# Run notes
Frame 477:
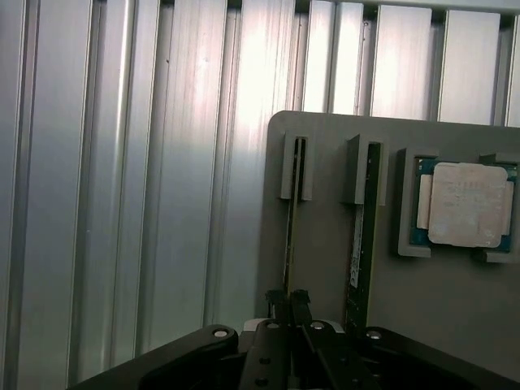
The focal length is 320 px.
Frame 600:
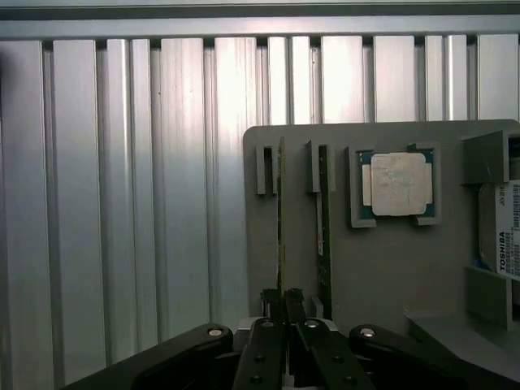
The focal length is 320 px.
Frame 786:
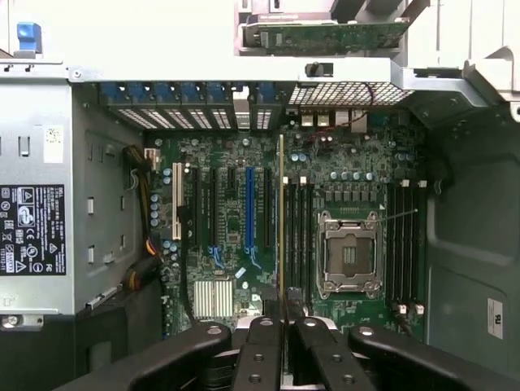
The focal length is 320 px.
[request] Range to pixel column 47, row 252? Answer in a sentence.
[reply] The scene depth at pixel column 47, row 252 is 22.2 cm.
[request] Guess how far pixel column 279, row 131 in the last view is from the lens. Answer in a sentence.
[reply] The scene depth at pixel column 279, row 131 in the last view is 36.9 cm.
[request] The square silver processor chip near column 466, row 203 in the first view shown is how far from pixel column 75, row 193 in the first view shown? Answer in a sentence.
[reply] The vector from pixel column 75, row 193 in the first view shown to the square silver processor chip near column 466, row 203 in the first view shown has a length of 21.9 cm.
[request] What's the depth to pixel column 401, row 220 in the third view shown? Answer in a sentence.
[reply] The estimated depth of pixel column 401, row 220 in the third view shown from the camera is 37.1 cm.
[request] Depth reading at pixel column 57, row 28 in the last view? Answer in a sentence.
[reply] Measured from the camera, pixel column 57, row 28 in the last view is 37.9 cm away.
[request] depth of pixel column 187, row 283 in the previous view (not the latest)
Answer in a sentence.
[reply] From the lens, pixel column 187, row 283 in the previous view (not the latest) is about 23.8 cm away.
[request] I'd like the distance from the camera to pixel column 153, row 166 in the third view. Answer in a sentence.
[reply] The distance between the camera and pixel column 153, row 166 in the third view comes out to 34.4 cm.
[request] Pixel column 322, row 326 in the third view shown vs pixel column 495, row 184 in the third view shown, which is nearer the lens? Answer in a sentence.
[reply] Of pixel column 322, row 326 in the third view shown and pixel column 495, row 184 in the third view shown, the lower depth value goes to pixel column 322, row 326 in the third view shown.
